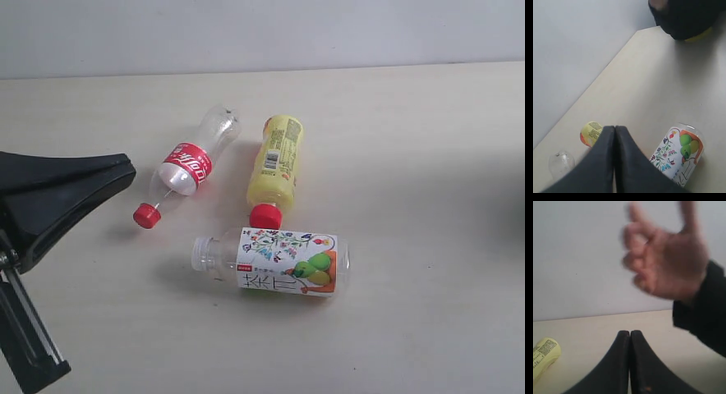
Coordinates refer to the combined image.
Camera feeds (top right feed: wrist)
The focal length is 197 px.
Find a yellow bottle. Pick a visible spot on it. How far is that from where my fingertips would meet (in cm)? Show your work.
Where the fingertips would meet: at (617, 140), depth: about 12.0 cm
Yellow bottle: at (591, 132), depth: about 49.0 cm
Forward = object depth - fingertip depth = 49.0 - 12.0 = 37.0 cm
Right of the fingertips: about -6.0 cm
Down from the fingertips: about 8.0 cm
Straight-line distance = sqrt(forward^2 + right^2 + down^2) = sqrt(37.0^2 + (-6.0)^2 + 8.0^2) = 38.3 cm
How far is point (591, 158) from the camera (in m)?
0.080
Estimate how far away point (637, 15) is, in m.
1.019
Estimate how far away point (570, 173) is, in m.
0.069
